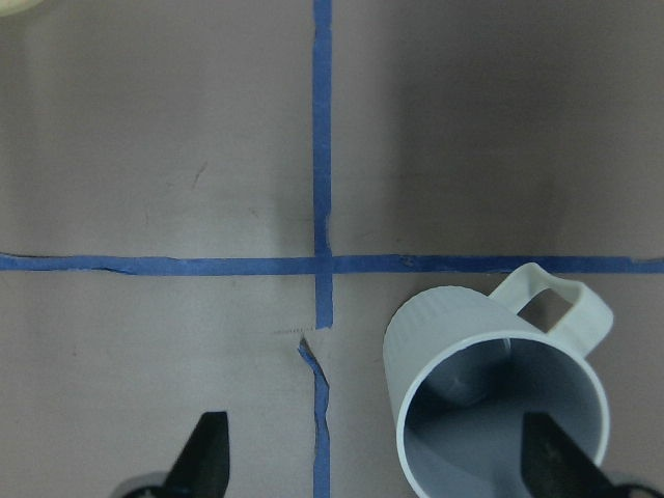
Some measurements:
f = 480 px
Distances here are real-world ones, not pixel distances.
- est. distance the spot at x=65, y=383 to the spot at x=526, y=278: 0.27 meters
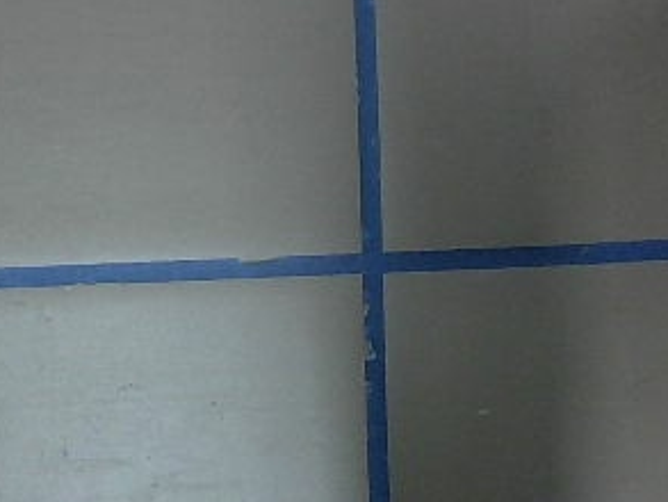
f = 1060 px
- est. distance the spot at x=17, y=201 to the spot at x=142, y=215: 0.06 meters
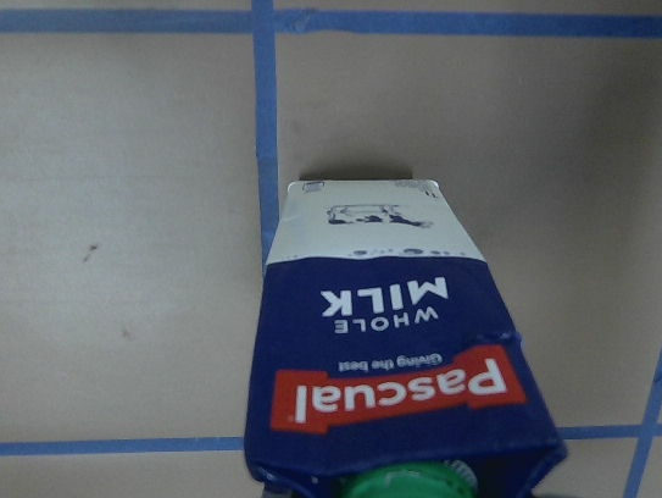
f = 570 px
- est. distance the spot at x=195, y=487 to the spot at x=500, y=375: 0.29 meters
